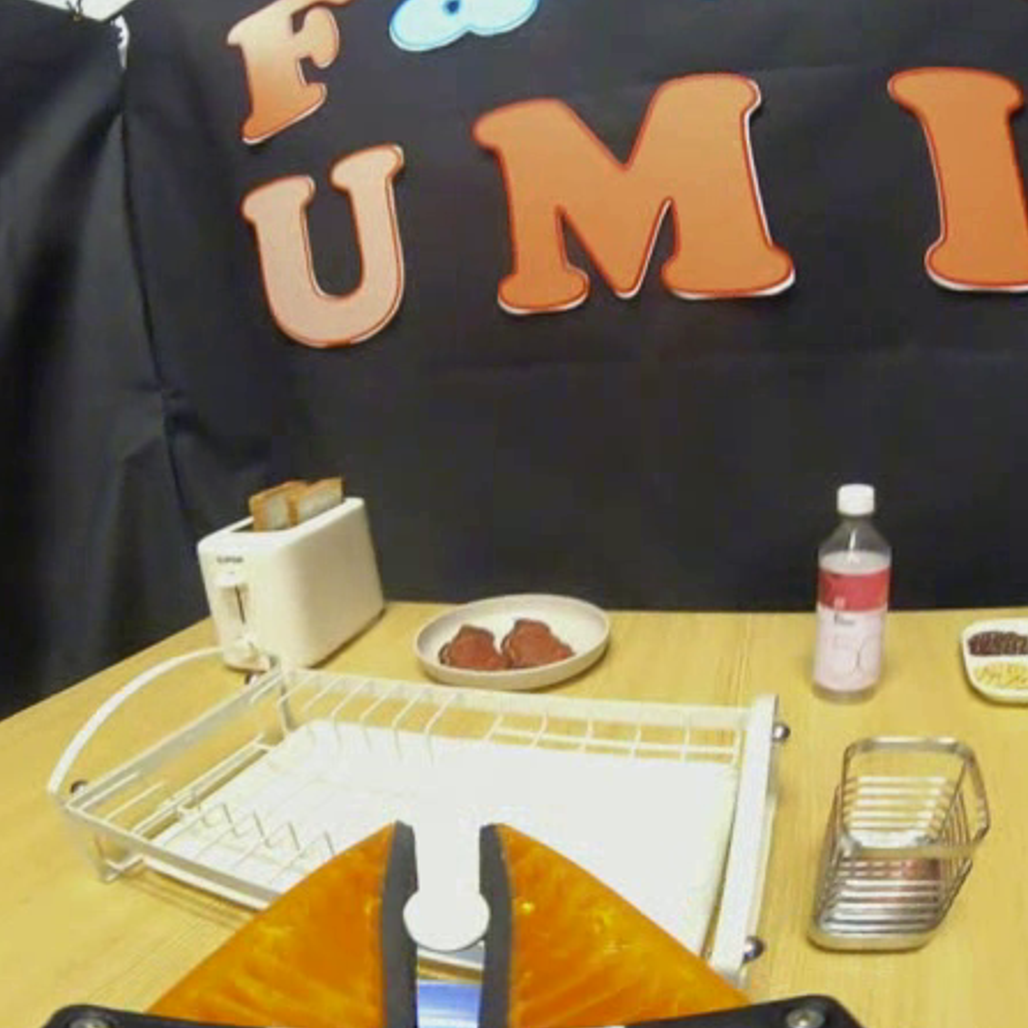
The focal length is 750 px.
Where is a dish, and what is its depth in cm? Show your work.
Pixel: (558, 614)
Opposite edges: (413, 643), (607, 643)
Size in pixels = 607 − 413 = 194 px
Physical size ≈ 19.0 cm
Distance from the camera = focal length × physical size / size in pixels = 750 × 19.0 / 194 = 73.5 cm
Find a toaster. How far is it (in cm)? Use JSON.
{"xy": [291, 579], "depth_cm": 70.4}
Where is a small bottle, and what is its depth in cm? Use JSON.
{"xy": [853, 556], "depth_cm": 50.4}
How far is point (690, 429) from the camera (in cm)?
81.5
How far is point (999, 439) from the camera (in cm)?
64.9
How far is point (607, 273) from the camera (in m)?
0.81
